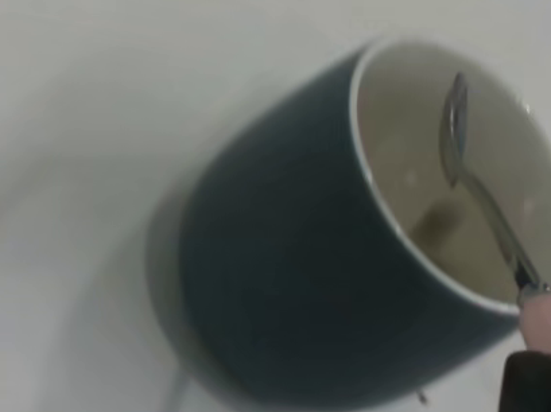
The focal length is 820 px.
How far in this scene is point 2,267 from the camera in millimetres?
222

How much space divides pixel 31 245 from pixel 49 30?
0.075 meters

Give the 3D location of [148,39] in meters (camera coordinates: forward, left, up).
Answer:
(0.285, 0.043, 0.057)

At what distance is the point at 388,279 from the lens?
0.187 metres

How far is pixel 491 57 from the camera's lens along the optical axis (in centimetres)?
40.9

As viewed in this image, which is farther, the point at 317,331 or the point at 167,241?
the point at 167,241

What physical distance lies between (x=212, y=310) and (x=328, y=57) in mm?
141

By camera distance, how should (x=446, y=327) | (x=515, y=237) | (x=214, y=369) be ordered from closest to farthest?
1. (x=446, y=327)
2. (x=515, y=237)
3. (x=214, y=369)

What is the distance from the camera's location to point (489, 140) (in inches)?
8.85

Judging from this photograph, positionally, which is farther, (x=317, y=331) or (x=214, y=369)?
(x=214, y=369)

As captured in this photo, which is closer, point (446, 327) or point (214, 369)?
point (446, 327)

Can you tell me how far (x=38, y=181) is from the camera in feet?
0.784

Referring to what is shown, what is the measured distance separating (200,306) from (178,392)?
25 millimetres

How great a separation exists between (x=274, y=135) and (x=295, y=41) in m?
0.127

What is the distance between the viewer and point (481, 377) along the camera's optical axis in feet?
1.009

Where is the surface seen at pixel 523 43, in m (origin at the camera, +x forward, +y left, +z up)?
(0.434, -0.129, 0.084)

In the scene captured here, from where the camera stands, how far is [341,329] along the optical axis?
8.12 inches

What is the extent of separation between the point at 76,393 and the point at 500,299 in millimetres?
113

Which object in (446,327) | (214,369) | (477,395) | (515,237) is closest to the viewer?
(446,327)

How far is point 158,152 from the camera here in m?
0.267

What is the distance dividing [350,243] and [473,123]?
2.36 inches

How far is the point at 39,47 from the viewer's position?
258mm

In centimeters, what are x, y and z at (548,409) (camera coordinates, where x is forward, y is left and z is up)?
(10.5, -3.5, -2.6)
